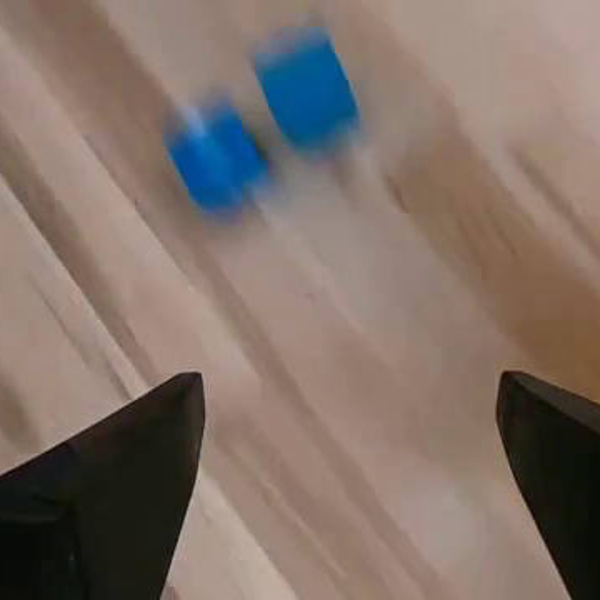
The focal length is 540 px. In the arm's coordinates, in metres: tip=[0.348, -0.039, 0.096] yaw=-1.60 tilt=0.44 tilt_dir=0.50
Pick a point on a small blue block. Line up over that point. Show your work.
Small blue block: pixel (304, 82)
Going straight down, the gripper lands at: (395, 352)
Offset right in the image ≈ -0.030 m
Offset up in the image ≈ 0.098 m
Image right, in the arm's axes = (cos(yaw), sin(yaw)) = (cos(-1.60), sin(-1.60)) = (-0.029, -1.000)
Image up, in the arm's axes = (-sin(yaw), cos(yaw)) = (1.000, -0.029)
Move = offset right × image right + offset up × image up = -0.030 × (-0.029, -1.000) + 0.098 × (1.000, -0.029) = (0.099, 0.027) m
Goal = tip + move = (0.348, -0.039) + (0.099, 0.027) = (0.447, -0.012) m
Length of the move = √(0.099² + 0.027²) = 0.103 m
Already lined up (within 0.02 m)? 0.103 ≥ 0.02, so no
